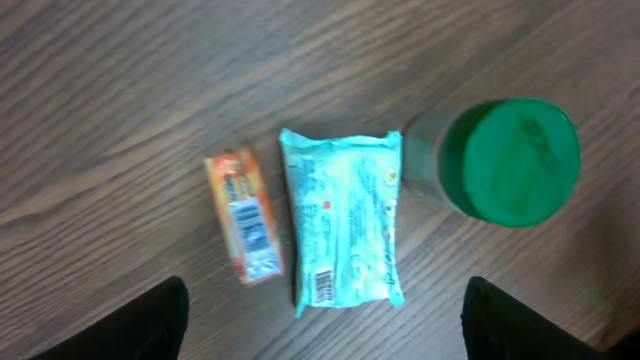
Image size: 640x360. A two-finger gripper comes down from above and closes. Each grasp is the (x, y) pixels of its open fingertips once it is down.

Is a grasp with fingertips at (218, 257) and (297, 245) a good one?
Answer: Yes

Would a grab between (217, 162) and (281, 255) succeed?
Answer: No

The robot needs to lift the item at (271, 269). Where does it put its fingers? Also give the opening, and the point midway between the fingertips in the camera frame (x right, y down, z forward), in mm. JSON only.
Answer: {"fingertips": [[209, 216], [289, 197]], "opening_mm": 50, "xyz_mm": [-44, 16, 202]}

